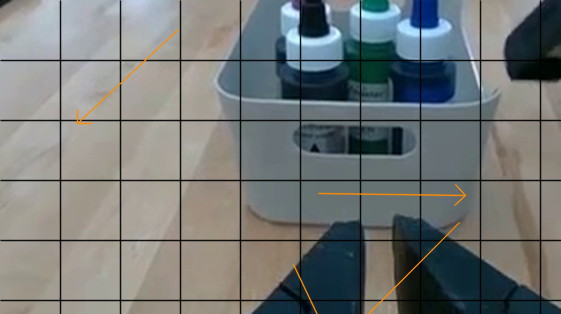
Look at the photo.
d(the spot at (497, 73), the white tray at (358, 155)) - 8.7 inches.
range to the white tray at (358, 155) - 10.4 inches.
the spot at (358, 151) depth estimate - 11.1 inches.
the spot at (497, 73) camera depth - 16.9 inches.
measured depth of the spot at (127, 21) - 22.4 inches.
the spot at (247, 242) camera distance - 11.7 inches.
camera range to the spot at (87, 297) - 10.8 inches.
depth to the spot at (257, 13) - 13.4 inches.
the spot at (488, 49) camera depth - 18.3 inches.
